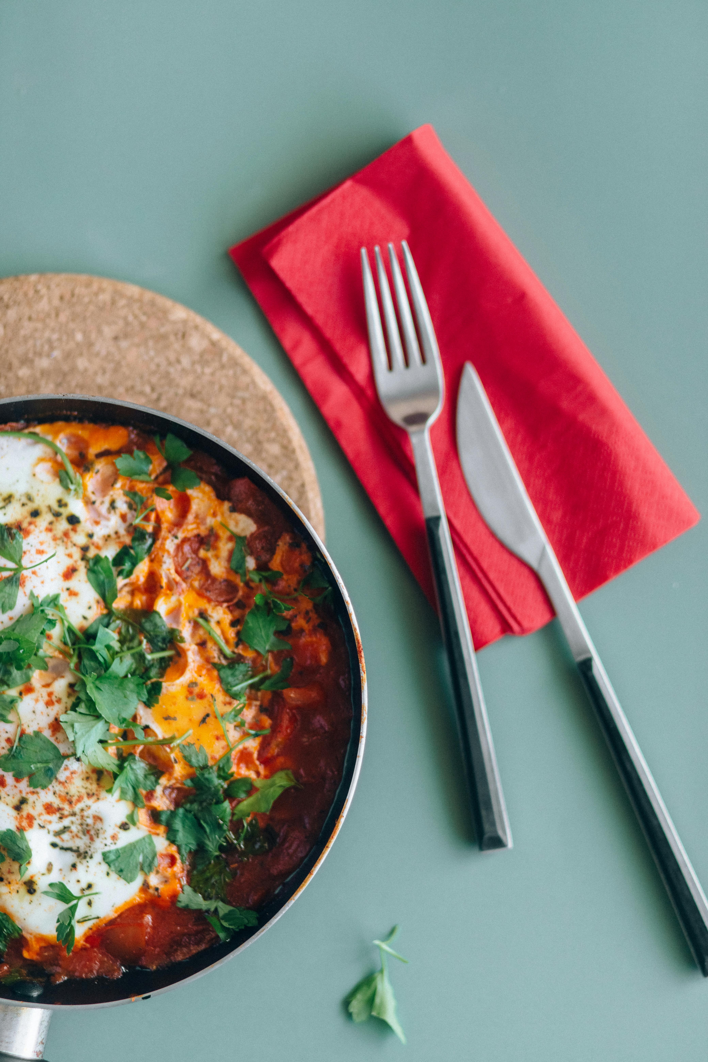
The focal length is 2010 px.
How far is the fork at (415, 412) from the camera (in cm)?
69.4
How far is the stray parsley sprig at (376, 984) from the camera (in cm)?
69.6
